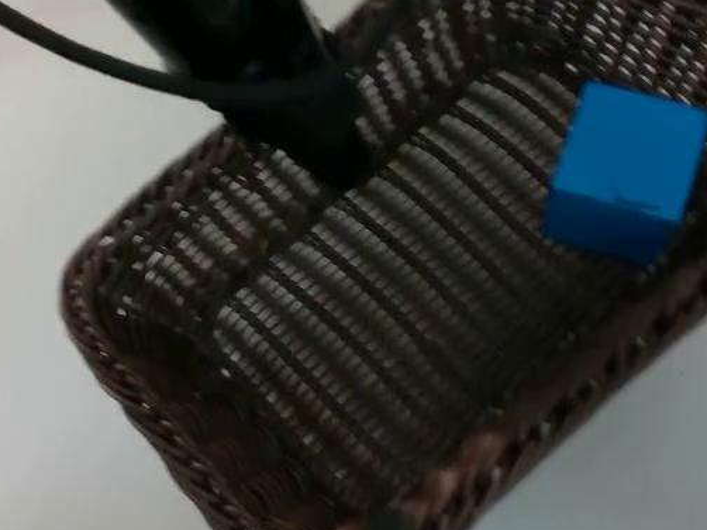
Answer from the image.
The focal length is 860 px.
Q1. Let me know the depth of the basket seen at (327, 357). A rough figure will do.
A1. Approximately 18in.

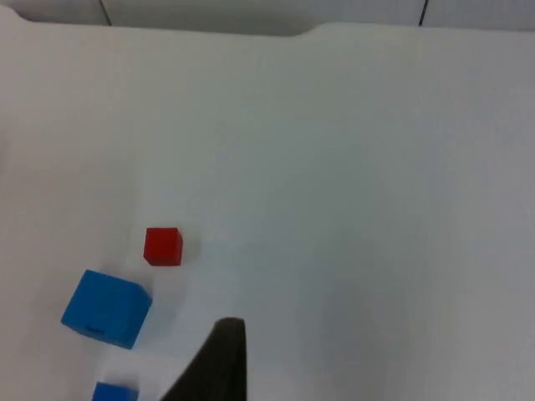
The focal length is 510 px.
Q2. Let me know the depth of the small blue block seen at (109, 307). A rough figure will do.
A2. Approximately 17in.

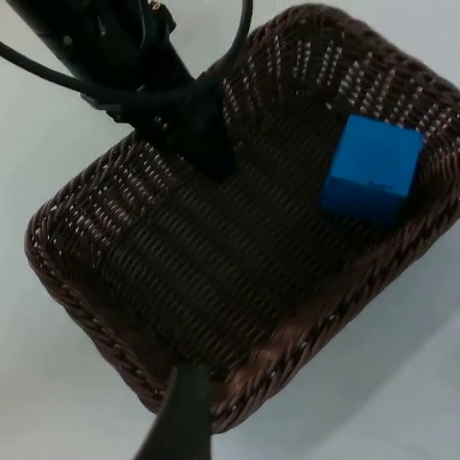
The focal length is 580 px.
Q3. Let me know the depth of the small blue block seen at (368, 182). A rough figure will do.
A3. Approximately 16in.

